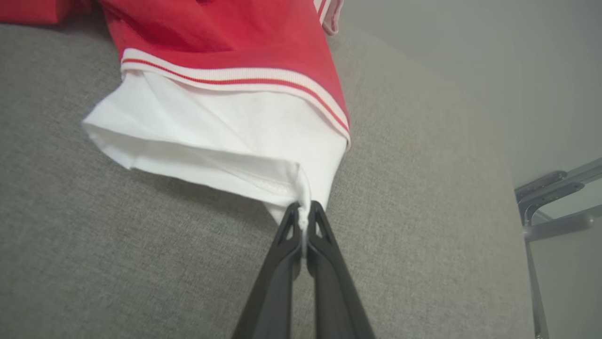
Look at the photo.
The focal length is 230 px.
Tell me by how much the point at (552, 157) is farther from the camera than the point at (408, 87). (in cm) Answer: 31.4 cm
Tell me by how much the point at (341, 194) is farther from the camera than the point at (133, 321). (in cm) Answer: 6.2 cm
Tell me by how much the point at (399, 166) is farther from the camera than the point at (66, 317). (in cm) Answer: 10.4 cm
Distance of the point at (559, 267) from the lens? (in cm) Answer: 57.6 cm
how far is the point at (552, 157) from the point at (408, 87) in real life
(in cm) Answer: 63.5 cm
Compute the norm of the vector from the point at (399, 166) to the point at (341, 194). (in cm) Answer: 7.3 cm
